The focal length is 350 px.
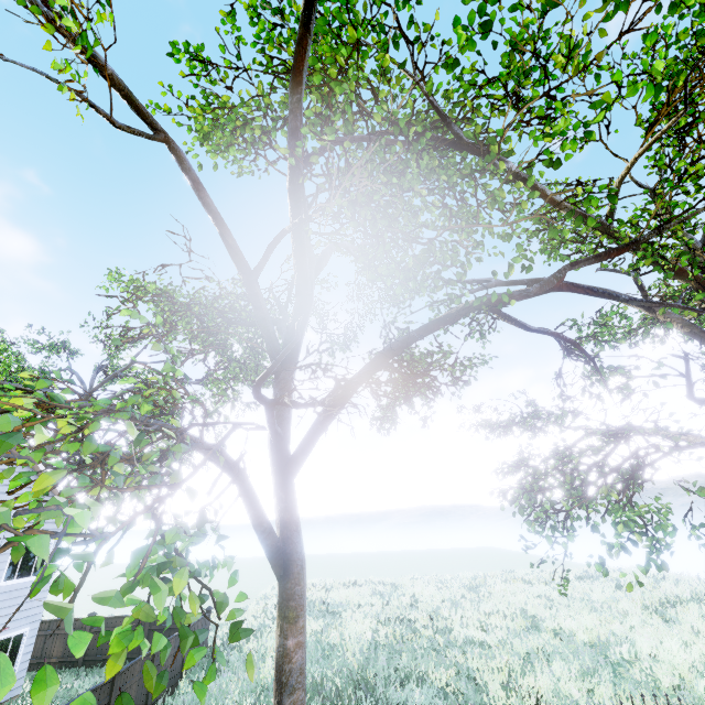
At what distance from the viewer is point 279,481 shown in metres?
6.57

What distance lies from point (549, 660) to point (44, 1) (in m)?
24.2

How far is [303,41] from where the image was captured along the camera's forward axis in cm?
534

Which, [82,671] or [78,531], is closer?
[78,531]

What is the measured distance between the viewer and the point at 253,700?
1209 cm

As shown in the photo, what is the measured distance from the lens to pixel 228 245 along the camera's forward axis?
6.95m

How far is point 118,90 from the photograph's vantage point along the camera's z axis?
18.0 ft

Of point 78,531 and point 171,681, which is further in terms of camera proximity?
point 171,681

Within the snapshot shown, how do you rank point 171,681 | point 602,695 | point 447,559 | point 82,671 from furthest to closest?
point 447,559, point 82,671, point 171,681, point 602,695

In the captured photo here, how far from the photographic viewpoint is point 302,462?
6.54 m

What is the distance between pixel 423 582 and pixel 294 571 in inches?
1284

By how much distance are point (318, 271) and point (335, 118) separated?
405 cm

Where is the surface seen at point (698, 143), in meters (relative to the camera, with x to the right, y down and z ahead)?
(7.82, -4.71, 7.96)

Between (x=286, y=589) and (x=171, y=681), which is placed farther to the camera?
(x=171, y=681)

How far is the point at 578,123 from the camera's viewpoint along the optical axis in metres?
3.94

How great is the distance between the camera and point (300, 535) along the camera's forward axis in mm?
6320

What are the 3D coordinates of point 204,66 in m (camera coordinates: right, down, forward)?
(-3.24, -6.26, 7.72)

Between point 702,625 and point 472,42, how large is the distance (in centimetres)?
2695

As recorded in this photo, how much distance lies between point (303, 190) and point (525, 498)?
6.42 meters

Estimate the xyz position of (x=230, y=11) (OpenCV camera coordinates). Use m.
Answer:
(-2.27, -6.35, 6.57)

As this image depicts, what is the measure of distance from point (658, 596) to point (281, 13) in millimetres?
34861

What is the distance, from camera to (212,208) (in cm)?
666

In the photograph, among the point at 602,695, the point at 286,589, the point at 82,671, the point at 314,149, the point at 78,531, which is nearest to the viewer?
the point at 78,531
